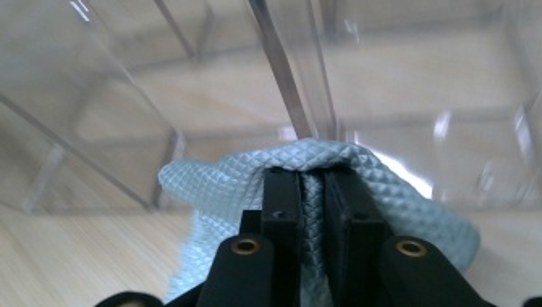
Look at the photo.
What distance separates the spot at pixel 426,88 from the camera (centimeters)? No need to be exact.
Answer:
16
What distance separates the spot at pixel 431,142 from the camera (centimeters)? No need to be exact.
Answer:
15
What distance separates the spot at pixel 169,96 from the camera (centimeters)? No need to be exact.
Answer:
21
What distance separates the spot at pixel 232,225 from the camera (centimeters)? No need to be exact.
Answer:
11
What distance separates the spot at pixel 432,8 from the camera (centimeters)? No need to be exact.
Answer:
19
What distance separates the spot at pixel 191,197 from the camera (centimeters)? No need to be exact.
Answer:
12
